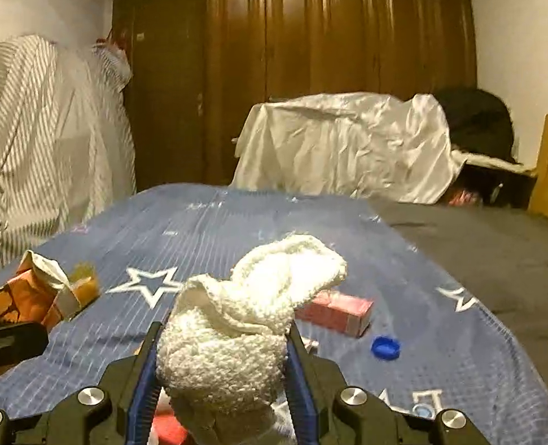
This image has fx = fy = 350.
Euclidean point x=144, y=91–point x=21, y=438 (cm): 295
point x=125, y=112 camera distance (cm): 235
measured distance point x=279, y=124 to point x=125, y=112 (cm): 138
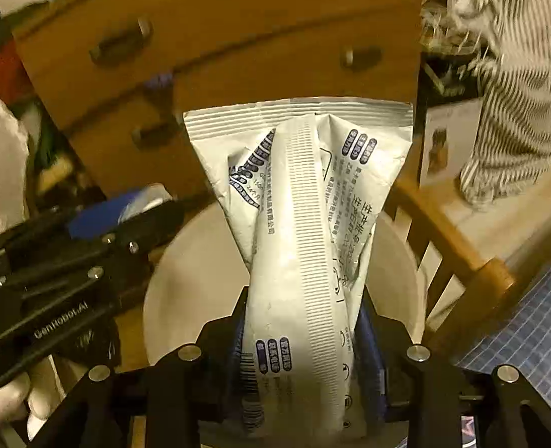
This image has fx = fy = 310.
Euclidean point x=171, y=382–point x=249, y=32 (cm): 52
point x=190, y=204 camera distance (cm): 65
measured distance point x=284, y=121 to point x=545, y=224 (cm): 110
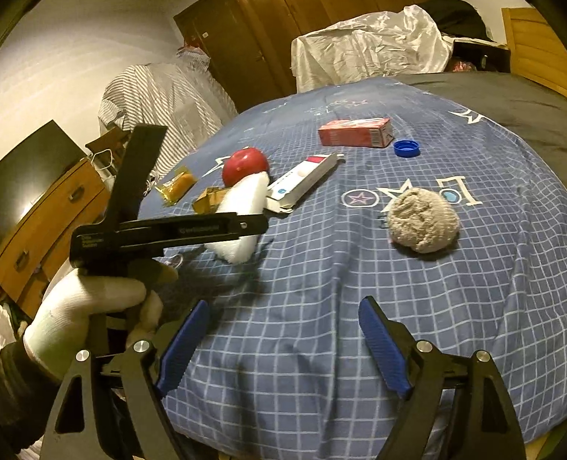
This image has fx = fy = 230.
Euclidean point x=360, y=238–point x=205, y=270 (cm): 15
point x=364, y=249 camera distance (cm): 18
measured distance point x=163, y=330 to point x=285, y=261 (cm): 12
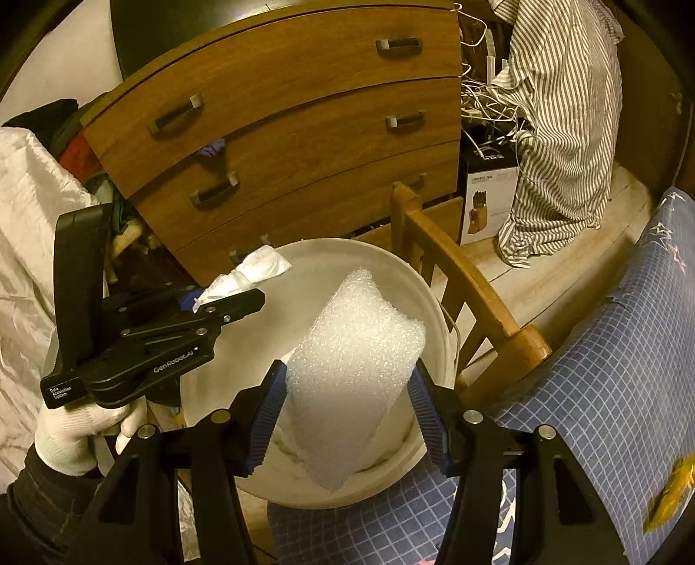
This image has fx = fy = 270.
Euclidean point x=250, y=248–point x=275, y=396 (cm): 57
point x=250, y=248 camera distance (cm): 61
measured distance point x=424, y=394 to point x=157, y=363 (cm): 13
